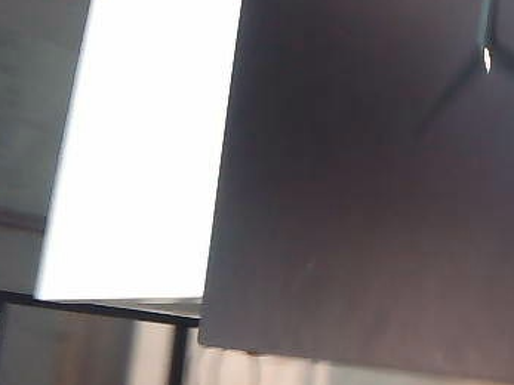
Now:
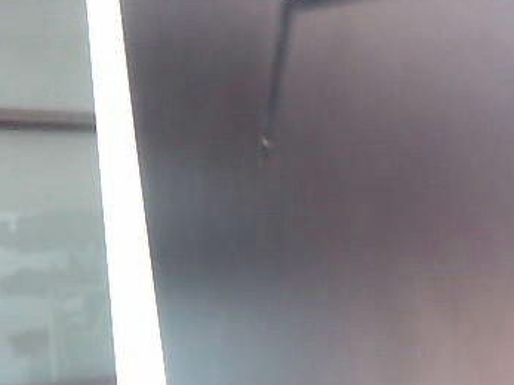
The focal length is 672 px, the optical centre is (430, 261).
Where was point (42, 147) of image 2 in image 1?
out of view
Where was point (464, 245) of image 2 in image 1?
out of view
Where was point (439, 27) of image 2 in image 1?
out of view
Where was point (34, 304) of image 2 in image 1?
out of view
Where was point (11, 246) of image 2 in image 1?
out of view
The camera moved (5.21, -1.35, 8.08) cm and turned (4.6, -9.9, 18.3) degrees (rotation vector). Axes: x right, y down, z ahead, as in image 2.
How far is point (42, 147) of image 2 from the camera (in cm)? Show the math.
Match in image 1: out of view, so can't triangulate
Depth by eye ≈ 228.1 cm
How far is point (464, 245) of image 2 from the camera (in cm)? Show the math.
Match in image 1: out of view, so can't triangulate
Depth by eye ≈ 8.3 cm
